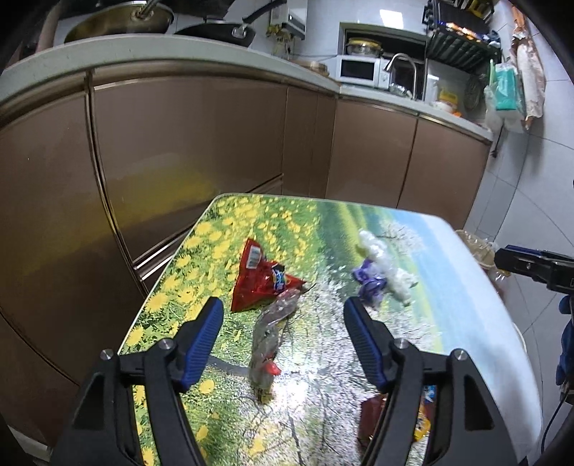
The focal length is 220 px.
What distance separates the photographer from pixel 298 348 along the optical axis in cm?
21.0

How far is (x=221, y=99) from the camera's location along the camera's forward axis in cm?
37.4

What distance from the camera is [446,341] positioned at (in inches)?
8.03

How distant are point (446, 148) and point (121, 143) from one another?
128.6 cm

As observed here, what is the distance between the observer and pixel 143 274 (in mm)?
347

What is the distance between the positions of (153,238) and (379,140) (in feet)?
3.728

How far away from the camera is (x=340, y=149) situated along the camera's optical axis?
1.147 metres

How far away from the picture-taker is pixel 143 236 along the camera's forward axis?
33.4 cm

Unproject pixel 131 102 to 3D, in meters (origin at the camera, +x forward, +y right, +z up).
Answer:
(0.216, -0.223, 0.204)

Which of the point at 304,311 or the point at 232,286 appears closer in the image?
the point at 304,311

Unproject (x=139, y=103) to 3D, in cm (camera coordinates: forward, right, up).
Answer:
(22.8, -21.7, 20.7)

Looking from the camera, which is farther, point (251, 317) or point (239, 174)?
point (239, 174)

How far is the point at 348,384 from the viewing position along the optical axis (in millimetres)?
176

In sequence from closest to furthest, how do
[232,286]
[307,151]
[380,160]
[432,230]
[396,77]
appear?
[232,286], [432,230], [307,151], [380,160], [396,77]

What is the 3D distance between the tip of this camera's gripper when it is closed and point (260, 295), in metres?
0.117

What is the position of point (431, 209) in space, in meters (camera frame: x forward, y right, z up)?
(1.045, 0.843, 0.184)

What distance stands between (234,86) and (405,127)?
93.7 cm

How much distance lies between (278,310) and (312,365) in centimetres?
6.7

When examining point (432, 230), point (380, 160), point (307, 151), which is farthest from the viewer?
point (380, 160)

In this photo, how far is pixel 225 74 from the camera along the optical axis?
0.346m

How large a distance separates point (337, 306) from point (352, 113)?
1114 millimetres

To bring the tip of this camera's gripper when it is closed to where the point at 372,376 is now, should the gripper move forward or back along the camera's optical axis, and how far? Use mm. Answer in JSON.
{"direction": "back", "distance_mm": 65}

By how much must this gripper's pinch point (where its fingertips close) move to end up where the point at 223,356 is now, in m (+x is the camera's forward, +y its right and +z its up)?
(0.066, -0.061, -0.082)

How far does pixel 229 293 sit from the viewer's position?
26.6 cm

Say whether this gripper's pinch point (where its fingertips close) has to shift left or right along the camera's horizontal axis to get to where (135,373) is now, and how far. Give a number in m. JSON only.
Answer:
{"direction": "left", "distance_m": 0.053}

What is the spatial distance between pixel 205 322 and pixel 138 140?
1.040 feet

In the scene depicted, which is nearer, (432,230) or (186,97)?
(186,97)
